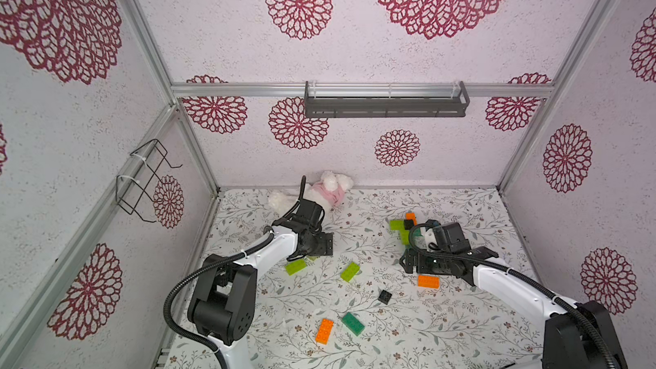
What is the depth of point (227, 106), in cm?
100.0
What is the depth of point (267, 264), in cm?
58.6
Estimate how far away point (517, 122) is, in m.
1.064
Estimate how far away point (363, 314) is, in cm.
91.0
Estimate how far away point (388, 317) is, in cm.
90.0
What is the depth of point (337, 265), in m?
1.012
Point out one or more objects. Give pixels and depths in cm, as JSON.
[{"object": "orange lego brick", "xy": [322, 334], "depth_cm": 85.6}, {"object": "dark green lego brick", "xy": [352, 322], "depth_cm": 87.7}, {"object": "black lego block", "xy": [385, 297], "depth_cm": 92.2}]
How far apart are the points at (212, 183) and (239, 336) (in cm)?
87.2
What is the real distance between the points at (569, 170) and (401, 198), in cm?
54.6
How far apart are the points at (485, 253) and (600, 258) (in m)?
0.426
